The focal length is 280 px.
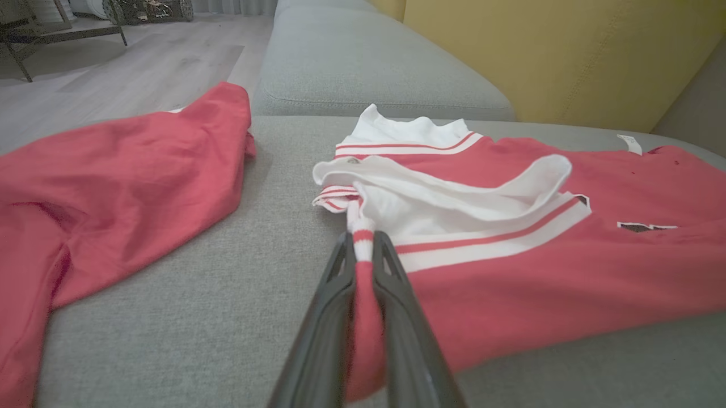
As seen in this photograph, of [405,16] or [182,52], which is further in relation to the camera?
[182,52]

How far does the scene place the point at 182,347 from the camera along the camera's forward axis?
5.36 inches

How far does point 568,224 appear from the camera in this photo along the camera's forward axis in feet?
0.522

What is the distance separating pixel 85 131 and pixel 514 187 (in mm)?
289

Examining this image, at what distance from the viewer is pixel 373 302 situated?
0.270 ft

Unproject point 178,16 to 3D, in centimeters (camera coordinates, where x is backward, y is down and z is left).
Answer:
(-236.0, -178.0, 164.1)

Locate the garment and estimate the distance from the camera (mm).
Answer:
(510,272), 131 mm

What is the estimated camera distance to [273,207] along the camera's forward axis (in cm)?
21.1

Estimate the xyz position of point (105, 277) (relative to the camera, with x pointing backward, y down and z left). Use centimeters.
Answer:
(-15.2, 3.5, 14.6)

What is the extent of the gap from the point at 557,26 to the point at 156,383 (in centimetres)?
78.3

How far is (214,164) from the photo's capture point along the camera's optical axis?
207 mm

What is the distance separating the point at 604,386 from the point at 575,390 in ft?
0.061

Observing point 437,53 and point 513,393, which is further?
point 437,53

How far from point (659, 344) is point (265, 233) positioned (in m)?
0.262

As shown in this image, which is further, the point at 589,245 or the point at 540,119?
the point at 540,119

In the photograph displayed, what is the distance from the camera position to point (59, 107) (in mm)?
1059

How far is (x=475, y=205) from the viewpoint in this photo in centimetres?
15.8

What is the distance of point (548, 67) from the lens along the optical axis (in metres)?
0.563
